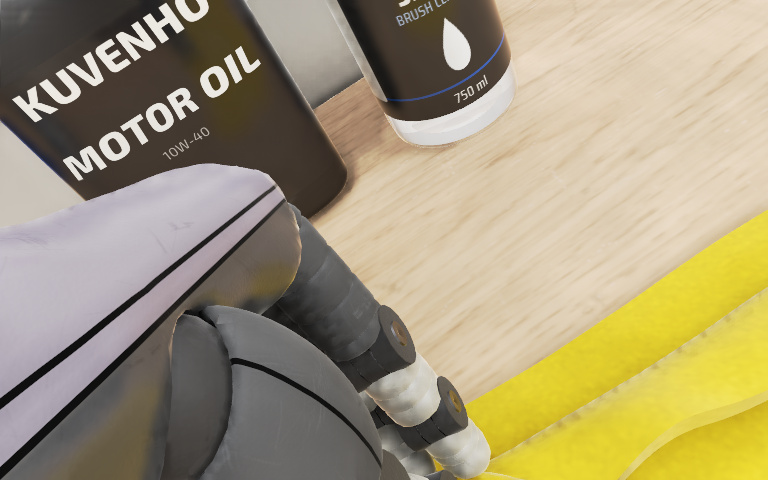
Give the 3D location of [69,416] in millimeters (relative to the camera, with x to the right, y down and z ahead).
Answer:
(-28, 15, 55)

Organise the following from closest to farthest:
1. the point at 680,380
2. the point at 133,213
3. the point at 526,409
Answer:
the point at 133,213 < the point at 680,380 < the point at 526,409

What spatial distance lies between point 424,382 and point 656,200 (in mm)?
159

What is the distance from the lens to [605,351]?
0.721ft

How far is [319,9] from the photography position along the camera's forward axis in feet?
1.32

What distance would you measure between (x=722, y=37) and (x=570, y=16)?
9.1cm

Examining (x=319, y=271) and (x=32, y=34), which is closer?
(x=319, y=271)

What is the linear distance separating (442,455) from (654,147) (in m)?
0.19

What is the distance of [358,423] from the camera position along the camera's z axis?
90 millimetres

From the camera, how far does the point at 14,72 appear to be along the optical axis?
0.25m

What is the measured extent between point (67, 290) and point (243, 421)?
0.03 metres

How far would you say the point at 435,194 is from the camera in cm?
31.8

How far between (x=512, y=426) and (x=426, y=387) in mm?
80

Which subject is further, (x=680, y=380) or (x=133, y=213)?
(x=680, y=380)

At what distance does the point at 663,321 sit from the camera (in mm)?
219

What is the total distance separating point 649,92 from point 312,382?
0.898 feet

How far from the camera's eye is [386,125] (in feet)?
1.23

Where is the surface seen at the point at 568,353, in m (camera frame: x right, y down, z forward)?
(0.066, 0.041, 0.224)

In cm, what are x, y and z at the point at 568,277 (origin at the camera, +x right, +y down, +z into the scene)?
(7.4, 1.5, 25.2)

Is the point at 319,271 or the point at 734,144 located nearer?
the point at 319,271

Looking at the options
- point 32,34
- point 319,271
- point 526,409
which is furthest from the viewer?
point 32,34

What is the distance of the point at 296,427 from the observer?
0.08m

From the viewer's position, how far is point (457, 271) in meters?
0.28
